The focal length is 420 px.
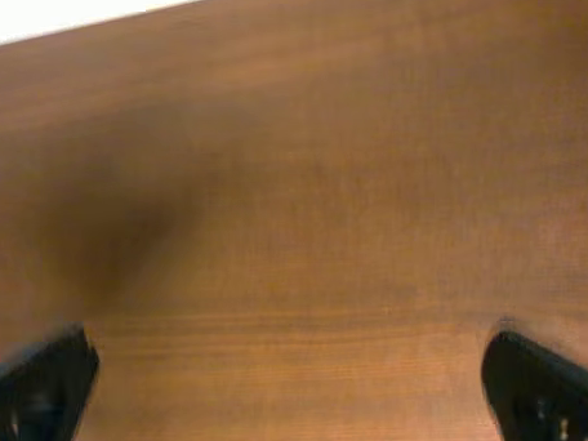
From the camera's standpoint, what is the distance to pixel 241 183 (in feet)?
1.347

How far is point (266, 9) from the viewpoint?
19.15 inches

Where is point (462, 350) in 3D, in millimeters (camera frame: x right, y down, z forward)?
(131, 101, 326)

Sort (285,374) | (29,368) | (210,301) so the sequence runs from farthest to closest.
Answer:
(210,301)
(285,374)
(29,368)

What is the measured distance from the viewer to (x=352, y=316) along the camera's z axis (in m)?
0.349

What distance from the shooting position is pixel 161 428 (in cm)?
34.2

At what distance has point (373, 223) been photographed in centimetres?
37.4

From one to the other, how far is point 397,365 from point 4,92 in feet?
1.820

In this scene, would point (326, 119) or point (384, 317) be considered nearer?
point (384, 317)

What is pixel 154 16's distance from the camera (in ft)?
1.688

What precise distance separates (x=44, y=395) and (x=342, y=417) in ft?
0.939

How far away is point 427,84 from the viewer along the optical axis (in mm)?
415

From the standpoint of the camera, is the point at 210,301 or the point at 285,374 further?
the point at 210,301

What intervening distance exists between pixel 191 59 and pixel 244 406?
0.373 metres

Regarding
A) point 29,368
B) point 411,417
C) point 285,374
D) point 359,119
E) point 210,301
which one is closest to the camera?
point 29,368

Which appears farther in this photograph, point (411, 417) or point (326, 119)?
point (326, 119)

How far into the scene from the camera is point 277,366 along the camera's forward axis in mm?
345

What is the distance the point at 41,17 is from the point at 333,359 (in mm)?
542

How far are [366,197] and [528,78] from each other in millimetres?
195

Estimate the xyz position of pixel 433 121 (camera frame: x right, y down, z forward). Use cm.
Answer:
(13.3, -9.4, 39.9)

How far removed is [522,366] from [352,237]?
0.291 meters

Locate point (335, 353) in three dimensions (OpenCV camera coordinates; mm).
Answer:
(34, 109, 340)

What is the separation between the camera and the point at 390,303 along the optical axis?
13.68 inches
